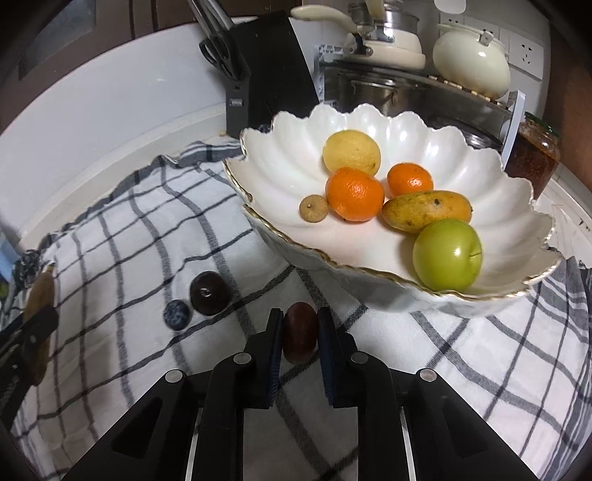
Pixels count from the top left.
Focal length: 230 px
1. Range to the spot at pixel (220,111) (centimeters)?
Approximately 36.0 cm.
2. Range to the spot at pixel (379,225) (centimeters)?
Approximately 18.3 cm.
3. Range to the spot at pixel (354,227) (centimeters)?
Approximately 18.2 cm.
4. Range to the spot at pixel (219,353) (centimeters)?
Approximately 12.7 cm.
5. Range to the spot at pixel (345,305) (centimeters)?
Approximately 14.6 cm.
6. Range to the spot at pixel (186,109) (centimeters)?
Approximately 32.4 cm.
